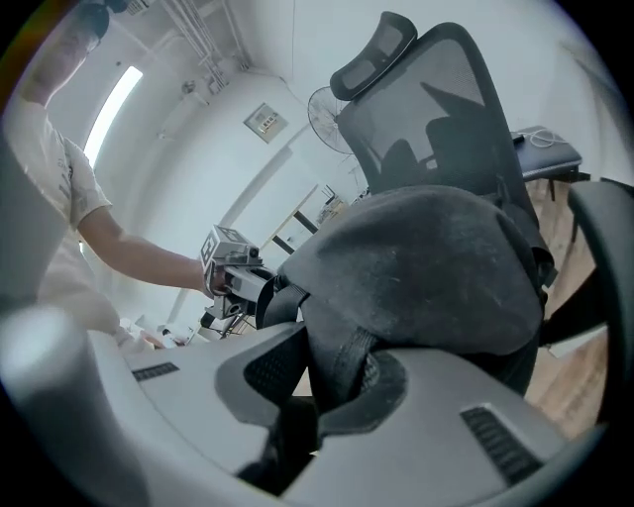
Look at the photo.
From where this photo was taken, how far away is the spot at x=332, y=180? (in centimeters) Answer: 226.3 cm.
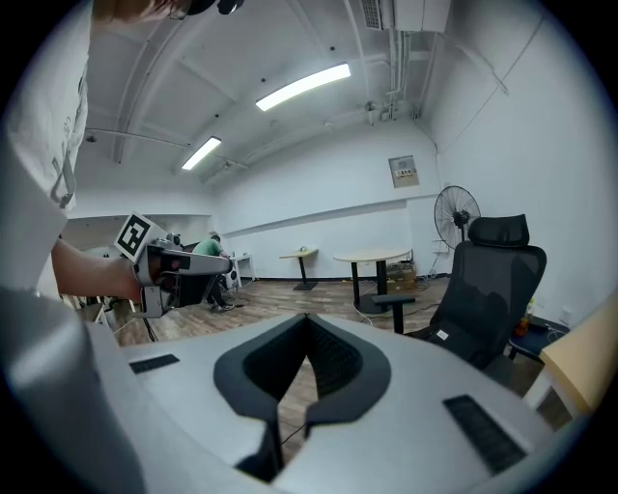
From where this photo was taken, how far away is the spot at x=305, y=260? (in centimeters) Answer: 310.5 cm.
